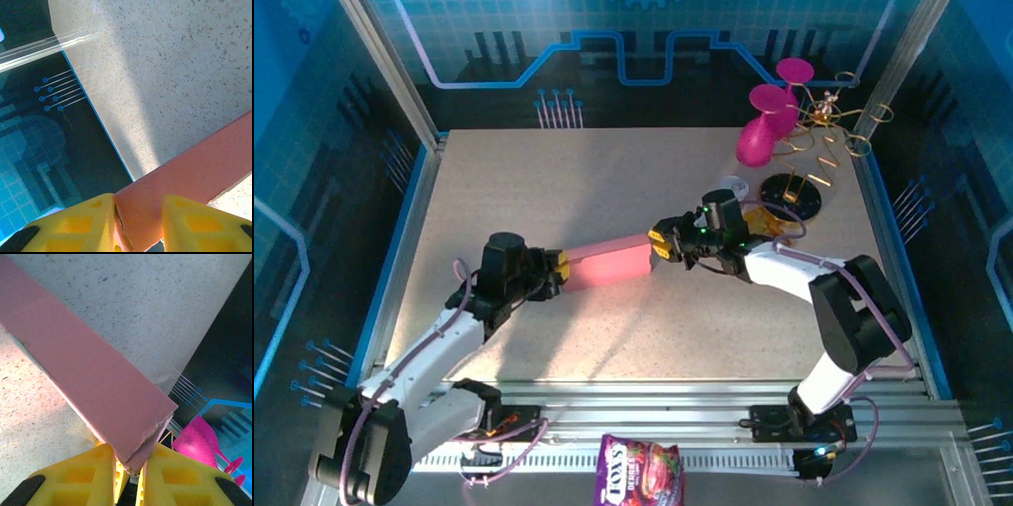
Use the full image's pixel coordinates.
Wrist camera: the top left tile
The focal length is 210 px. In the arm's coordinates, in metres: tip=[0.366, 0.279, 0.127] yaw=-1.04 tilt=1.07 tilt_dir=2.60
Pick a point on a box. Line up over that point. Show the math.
Box: pixel (213, 163)
Spot straight below the gripper: (139, 204)
Offset right in the image ≈ 0.002 m
Offset up in the image ≈ -0.007 m (measured in the arm's xy plane; from this camera angle, the point appears above the landing spot)
Image right, in the arm's axes = (cos(yaw), sin(yaw)) = (cos(-1.04), sin(-1.04)) = (0.506, -0.862)
Image up, in the arm's axes = (-sin(yaw), cos(yaw)) = (0.862, 0.506)
Move = offset right * image right + offset up * image up = 0.002 * (0.506, -0.862) + (-0.007) * (0.862, 0.506) = (-0.005, -0.005) m
New position = tip + move = (0.366, 0.279) + (-0.005, -0.005) = (0.361, 0.274) m
Length of the move = sqrt((-0.005)^2 + (-0.005)^2) = 0.007 m
Lined up to begin with (within 0.02 m)? 0.007 < 0.02, so yes
